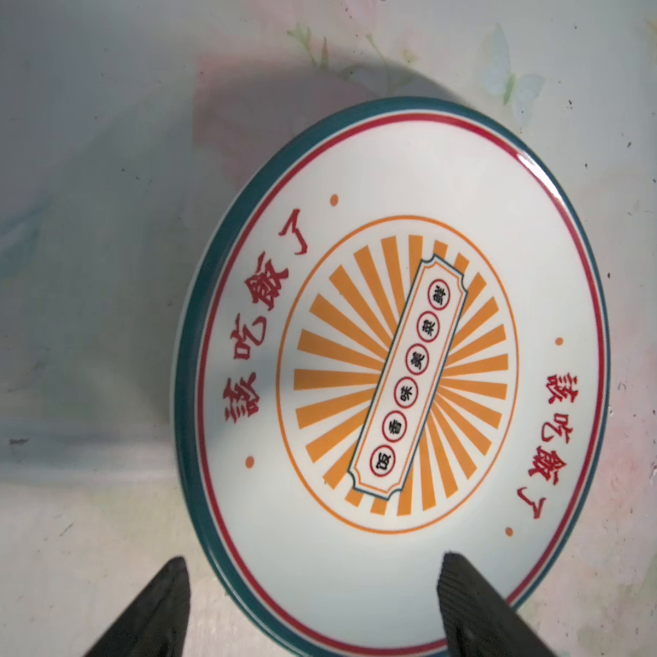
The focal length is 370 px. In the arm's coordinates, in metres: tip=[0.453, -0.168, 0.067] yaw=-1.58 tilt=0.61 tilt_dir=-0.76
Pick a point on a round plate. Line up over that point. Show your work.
Round plate: at (391, 366)
Spot straight below the gripper: (271, 504)
Offset right in the image ≈ 0.058 m
Offset up in the image ≈ 0.042 m
Image right, in the arm's axes = (cos(yaw), sin(yaw)) = (cos(-1.58), sin(-1.58)) = (-0.009, -1.000)
Image up, in the arm's axes = (-sin(yaw), cos(yaw)) = (1.000, -0.009)
Move = offset right × image right + offset up × image up = 0.058 × (-0.009, -1.000) + 0.042 × (1.000, -0.009) = (0.041, -0.058) m
New position = tip + move = (0.453, -0.168) + (0.041, -0.058) = (0.494, -0.226) m
Distance to move = √(0.041² + (-0.058)²) = 0.071 m
Lined up already (within 0.02 m)? 0.071 ≥ 0.02, so no
